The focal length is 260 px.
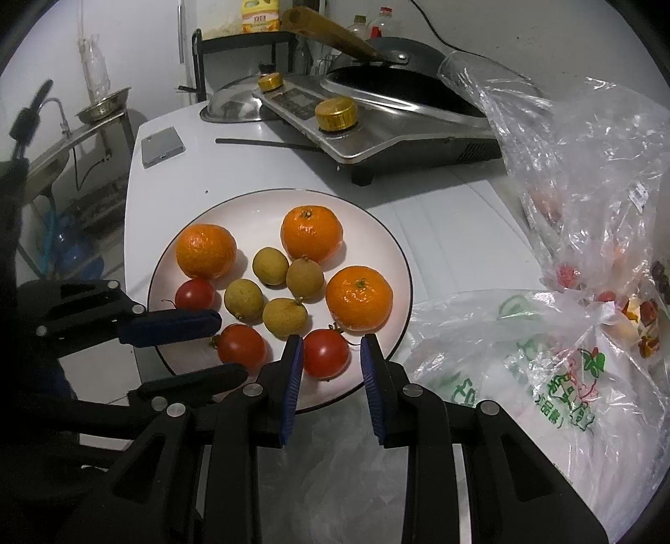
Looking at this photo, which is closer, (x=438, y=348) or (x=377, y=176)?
(x=438, y=348)

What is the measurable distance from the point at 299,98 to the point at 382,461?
0.384 meters

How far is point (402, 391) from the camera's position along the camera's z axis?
3.03 inches

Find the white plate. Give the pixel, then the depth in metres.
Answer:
[259,217], 0.211 metres

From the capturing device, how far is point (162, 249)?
20.7 centimetres

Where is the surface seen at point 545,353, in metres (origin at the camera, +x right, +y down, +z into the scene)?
(0.172, 0.064, 0.147)

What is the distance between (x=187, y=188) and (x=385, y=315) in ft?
0.894

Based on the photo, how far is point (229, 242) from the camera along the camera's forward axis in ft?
0.539

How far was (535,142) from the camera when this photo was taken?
230 millimetres

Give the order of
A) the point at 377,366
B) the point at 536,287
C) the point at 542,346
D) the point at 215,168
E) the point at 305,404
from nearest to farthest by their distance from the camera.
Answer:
the point at 377,366 < the point at 305,404 < the point at 542,346 < the point at 536,287 < the point at 215,168

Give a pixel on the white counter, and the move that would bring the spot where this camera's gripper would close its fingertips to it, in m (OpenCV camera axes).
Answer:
[439, 217], offset (0.115, -0.097, 0.126)

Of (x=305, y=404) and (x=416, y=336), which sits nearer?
(x=305, y=404)

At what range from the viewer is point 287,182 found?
10.85 inches

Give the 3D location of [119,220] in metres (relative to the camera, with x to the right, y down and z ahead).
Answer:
(-1.318, -0.335, 1.185)

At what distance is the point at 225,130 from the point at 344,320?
1.375 ft

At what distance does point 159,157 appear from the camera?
1.038 ft

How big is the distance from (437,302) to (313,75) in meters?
0.435

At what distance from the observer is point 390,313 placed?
0.502 feet

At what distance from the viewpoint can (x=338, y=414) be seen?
5.23 inches
